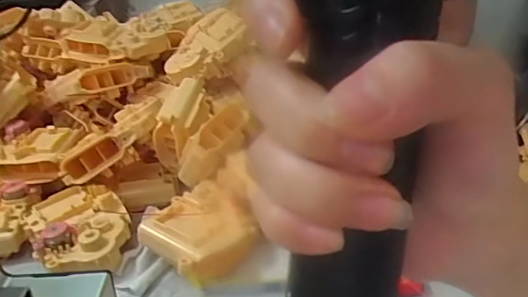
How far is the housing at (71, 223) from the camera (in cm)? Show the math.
Edges: (23, 228), (130, 228)
Actual span ≈ 8.7 cm
Span in pixels = 130 - 23 = 107 px
Focal length ≈ 500 px
Distance from the camera = focal length · actual span / span in pixels = 500 · 8.7 / 107 = 40.7 cm
